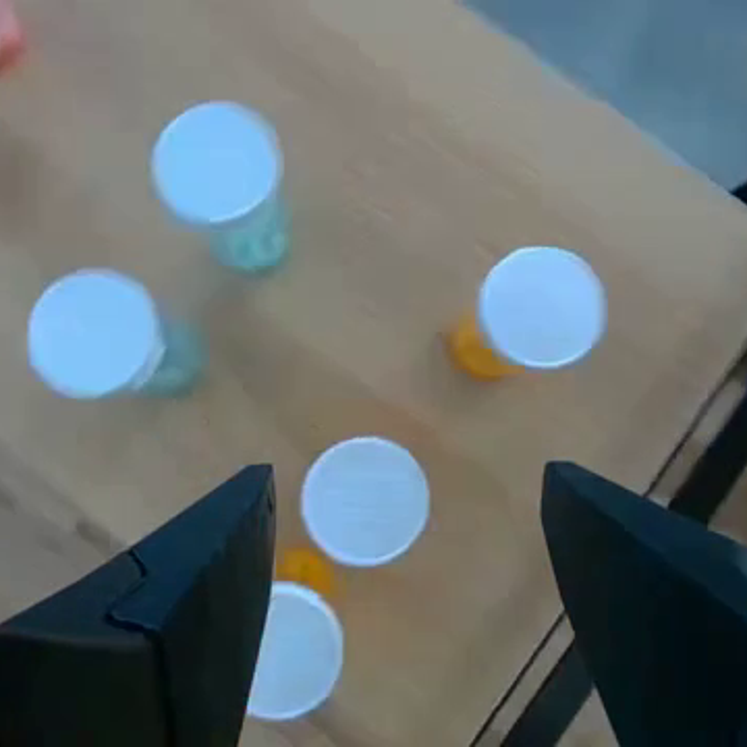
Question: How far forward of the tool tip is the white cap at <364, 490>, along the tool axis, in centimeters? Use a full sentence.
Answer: The along-axis distance from the fingertips to the white cap at <364, 490> works out to 2.7 centimeters.

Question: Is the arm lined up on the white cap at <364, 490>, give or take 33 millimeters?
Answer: yes

